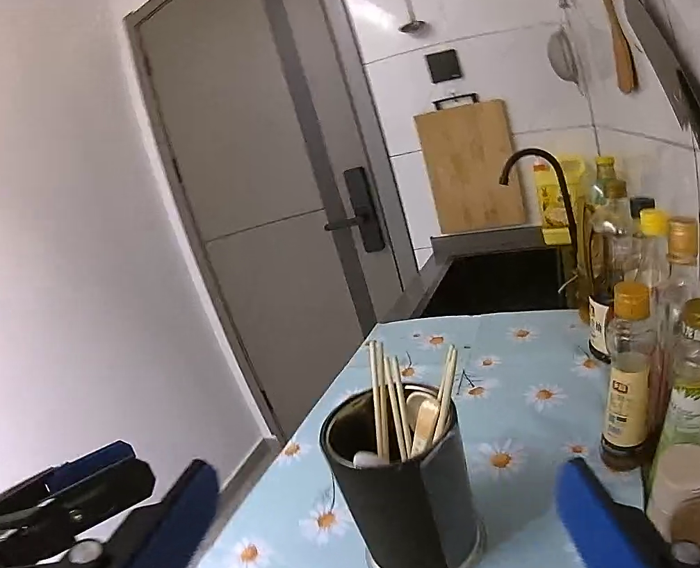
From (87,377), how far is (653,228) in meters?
1.582

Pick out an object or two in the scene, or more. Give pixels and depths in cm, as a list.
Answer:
- chopsticks [390, 401]: 35.1 cm
- holder [411, 498]: 27.0 cm

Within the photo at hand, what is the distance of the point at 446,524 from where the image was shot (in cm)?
28.8

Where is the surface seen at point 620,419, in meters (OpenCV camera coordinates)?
(0.261, 0.124, 0.337)

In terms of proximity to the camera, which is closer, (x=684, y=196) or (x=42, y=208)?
(x=684, y=196)

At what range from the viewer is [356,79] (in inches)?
47.11

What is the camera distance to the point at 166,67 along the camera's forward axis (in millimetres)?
1430

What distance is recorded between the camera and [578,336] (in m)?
0.624

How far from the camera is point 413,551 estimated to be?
29.3 centimetres

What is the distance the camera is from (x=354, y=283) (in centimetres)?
149.2

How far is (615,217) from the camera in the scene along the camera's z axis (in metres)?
0.482

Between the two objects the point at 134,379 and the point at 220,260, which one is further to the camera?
the point at 220,260

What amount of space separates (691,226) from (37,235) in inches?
63.36

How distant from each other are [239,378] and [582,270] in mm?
1632

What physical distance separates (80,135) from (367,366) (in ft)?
4.598

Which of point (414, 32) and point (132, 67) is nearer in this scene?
point (414, 32)

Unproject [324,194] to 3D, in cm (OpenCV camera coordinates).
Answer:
(-8.5, -29.9, 140.4)

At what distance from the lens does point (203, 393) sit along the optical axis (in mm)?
1736
